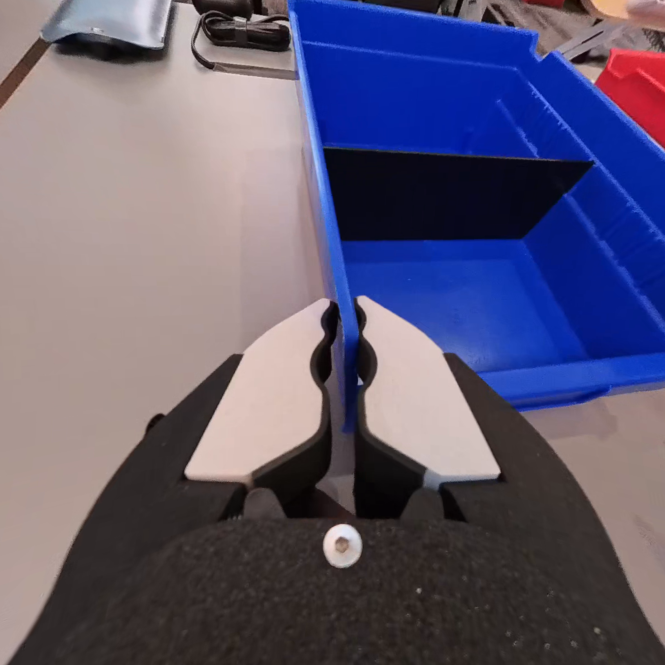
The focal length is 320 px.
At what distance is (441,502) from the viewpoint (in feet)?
0.189

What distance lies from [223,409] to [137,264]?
7.50 inches

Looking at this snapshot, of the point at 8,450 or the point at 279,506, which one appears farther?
the point at 8,450

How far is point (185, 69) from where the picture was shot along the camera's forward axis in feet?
1.156

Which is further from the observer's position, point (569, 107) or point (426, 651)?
point (569, 107)

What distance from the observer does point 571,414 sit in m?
0.200

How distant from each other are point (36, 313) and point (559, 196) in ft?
1.197

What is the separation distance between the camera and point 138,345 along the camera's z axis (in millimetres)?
194

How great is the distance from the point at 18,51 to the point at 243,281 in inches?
15.32

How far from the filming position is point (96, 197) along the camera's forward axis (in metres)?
0.248

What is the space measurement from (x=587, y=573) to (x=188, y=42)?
55.5 centimetres

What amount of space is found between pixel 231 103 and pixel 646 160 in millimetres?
359

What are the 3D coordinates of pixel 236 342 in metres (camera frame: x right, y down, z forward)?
(-0.060, 0.006, 0.202)

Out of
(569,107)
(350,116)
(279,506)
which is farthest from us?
(350,116)

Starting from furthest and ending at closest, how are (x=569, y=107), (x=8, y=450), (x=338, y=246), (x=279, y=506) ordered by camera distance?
(x=569, y=107)
(x=8, y=450)
(x=338, y=246)
(x=279, y=506)

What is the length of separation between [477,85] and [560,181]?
134 mm

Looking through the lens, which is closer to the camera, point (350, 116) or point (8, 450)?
point (8, 450)

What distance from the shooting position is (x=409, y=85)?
27.2 cm

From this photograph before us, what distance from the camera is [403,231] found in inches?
9.60

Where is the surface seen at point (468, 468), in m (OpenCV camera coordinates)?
(0.028, 0.028, 0.063)

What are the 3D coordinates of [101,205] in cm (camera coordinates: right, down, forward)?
(-17.3, -9.6, 24.4)

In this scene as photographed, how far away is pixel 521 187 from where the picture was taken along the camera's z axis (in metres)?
0.220

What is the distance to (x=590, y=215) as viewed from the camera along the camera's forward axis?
214mm
